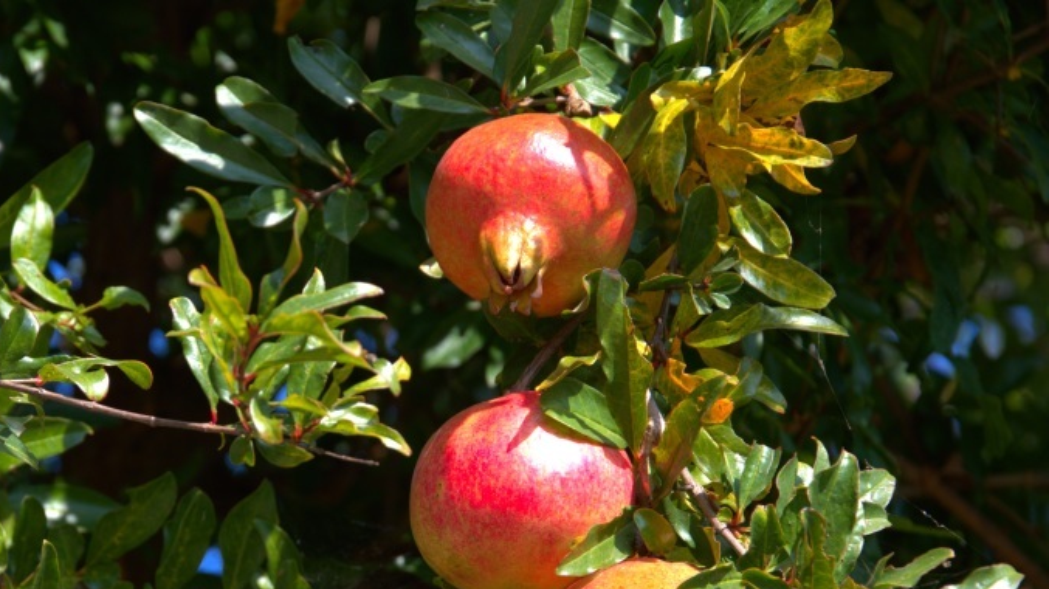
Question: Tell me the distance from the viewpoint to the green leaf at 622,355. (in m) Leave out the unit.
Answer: 0.772

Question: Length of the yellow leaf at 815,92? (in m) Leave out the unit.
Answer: 0.048

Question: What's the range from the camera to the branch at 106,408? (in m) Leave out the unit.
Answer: 0.795

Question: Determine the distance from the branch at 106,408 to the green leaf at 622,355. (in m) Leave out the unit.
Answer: 0.160

